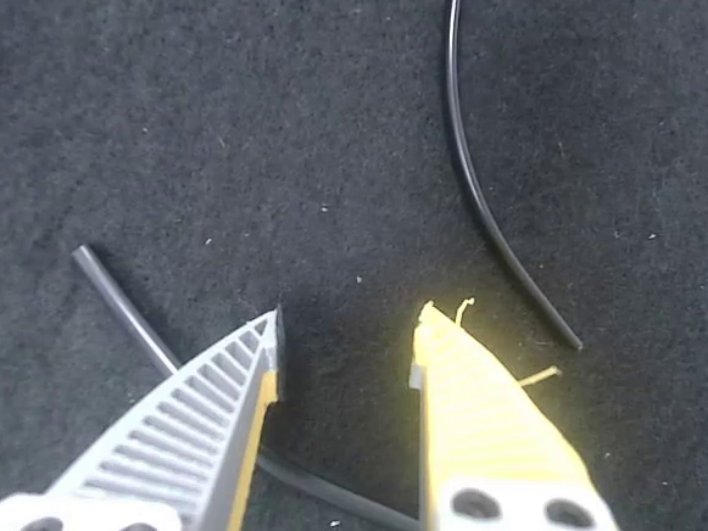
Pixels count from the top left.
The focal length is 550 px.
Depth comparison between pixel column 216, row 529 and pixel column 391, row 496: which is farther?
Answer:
Pixel column 391, row 496
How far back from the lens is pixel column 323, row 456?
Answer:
About 13.5 cm
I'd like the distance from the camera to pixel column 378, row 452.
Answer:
About 13.7 cm
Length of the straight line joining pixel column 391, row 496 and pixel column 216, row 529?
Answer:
About 6.7 cm
